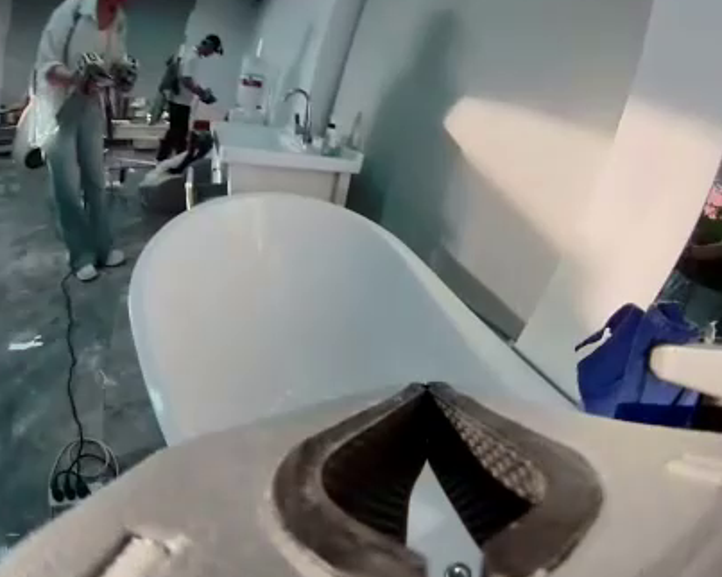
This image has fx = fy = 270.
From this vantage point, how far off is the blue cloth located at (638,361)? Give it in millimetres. 116 mm
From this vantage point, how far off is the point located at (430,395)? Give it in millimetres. 100 mm
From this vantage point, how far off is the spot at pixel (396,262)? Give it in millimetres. 812 mm
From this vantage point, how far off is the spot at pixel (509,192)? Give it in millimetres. 705 mm
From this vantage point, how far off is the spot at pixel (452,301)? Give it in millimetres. 700 mm
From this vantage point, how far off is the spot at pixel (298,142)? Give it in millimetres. 1245 mm
